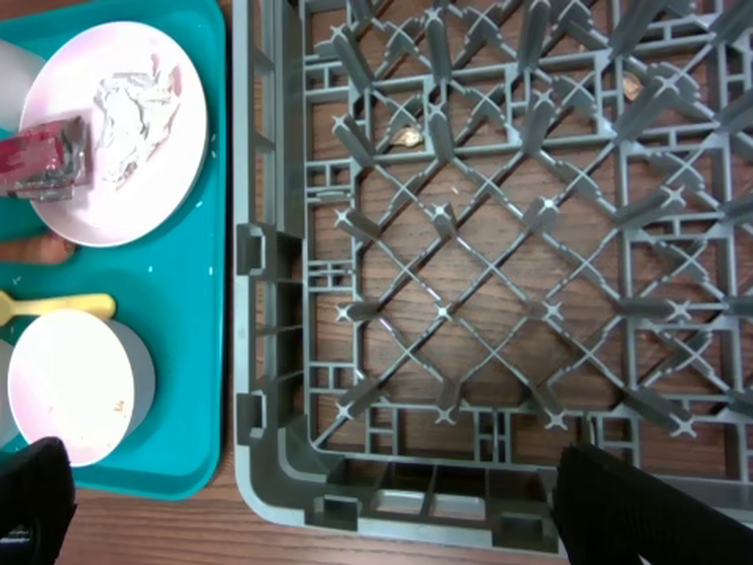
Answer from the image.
| the grey dish rack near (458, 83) from fingertips, gripper axes (metres; count right and up and forward as positive) | 0.10, 0.05, 0.29 |
| jaw tips to the teal tray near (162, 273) forward along the gripper's axis (metres) | 0.31 |
| L/R of the teal tray w.r.t. gripper | left |
